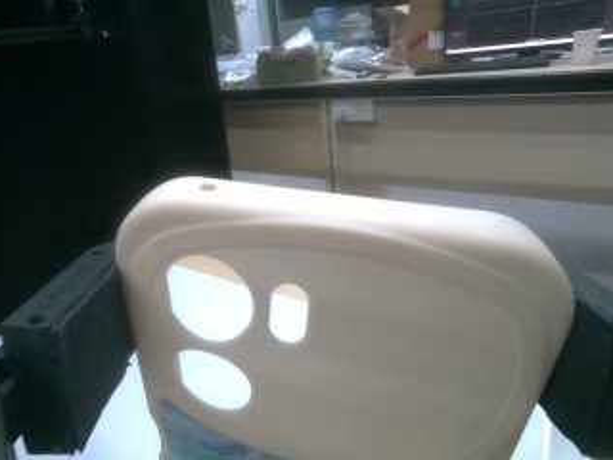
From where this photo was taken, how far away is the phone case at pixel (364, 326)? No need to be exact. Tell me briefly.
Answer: Approximately 3 inches.
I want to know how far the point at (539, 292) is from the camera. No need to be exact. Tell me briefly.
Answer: Roughly 3 inches.
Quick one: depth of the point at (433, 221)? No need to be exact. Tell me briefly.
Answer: Its depth is about 3 inches.
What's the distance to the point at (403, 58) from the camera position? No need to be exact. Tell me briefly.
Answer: Maybe 71 inches.
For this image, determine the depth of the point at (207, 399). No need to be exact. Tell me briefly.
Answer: Maybe 3 inches.
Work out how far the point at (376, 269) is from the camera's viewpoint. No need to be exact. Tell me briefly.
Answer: Maybe 3 inches.
